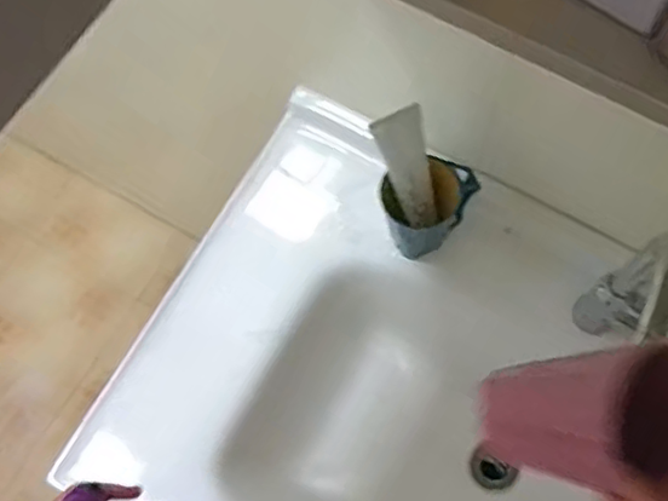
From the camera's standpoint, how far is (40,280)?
5.454 ft

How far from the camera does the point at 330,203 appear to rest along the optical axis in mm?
821

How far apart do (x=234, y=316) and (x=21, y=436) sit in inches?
41.15

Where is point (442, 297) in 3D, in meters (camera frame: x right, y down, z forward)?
(0.127, 0.060, 0.833)

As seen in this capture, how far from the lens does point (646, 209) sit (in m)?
0.77

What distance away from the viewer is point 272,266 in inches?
31.74

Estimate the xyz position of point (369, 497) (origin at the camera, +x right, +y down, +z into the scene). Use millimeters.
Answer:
(44, 302, 827)

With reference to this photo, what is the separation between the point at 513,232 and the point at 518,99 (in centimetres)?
13.8

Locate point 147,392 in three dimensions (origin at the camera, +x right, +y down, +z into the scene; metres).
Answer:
(-0.199, 0.156, 0.759)

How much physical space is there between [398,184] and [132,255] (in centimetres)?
110.5

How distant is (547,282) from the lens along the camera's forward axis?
0.82m

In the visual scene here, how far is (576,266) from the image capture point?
2.646 ft

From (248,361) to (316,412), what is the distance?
0.10 metres

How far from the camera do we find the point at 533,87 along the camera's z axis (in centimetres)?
76.1

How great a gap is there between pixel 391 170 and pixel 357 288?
0.16m

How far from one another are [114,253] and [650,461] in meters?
1.52

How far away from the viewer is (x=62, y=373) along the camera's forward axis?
164.3 cm

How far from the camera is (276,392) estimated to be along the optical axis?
79.1 centimetres
